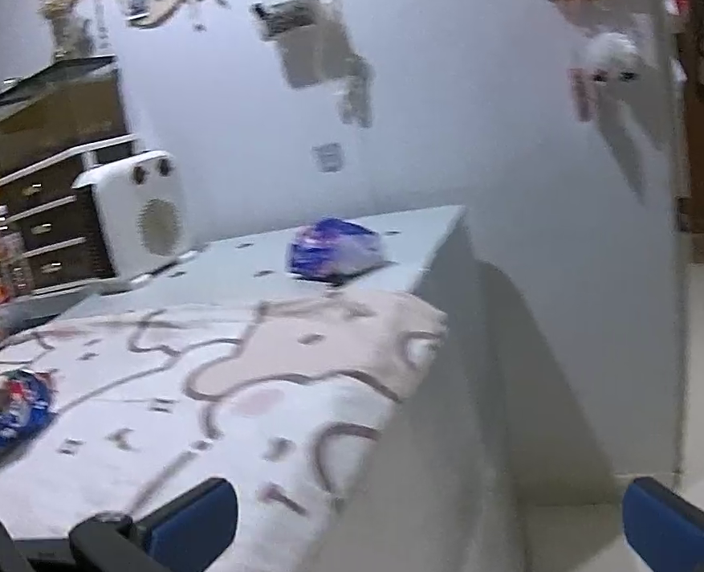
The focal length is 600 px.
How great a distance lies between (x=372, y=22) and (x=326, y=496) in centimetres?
96.6

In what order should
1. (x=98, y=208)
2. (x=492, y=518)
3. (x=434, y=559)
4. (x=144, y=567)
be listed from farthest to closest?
1. (x=98, y=208)
2. (x=492, y=518)
3. (x=434, y=559)
4. (x=144, y=567)

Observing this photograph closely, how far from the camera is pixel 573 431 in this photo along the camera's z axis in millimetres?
1233

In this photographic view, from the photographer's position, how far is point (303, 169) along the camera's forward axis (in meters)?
1.242

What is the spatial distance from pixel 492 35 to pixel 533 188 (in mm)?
304

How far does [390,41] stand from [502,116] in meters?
0.261

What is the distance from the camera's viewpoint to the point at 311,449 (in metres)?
0.405

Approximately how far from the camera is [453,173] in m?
1.138

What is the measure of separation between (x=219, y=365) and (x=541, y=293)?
0.764 m

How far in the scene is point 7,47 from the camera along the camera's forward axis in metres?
1.388

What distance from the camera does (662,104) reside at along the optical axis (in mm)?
958

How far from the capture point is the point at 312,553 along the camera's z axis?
33.6 centimetres

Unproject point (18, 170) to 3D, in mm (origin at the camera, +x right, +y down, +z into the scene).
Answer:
(-791, -280, 1236)

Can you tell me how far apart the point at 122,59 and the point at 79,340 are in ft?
2.635

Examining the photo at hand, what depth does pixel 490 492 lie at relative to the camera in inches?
34.50

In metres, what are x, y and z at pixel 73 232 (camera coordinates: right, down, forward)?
(-0.613, -0.124, 1.208)

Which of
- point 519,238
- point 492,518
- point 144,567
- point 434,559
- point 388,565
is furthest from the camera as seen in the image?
point 519,238

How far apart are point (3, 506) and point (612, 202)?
1068 millimetres

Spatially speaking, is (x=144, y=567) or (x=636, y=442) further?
(x=636, y=442)

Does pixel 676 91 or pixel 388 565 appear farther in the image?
pixel 676 91

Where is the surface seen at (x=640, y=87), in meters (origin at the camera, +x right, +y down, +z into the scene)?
(0.515, -0.375, 0.962)

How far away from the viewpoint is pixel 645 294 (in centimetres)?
108.8
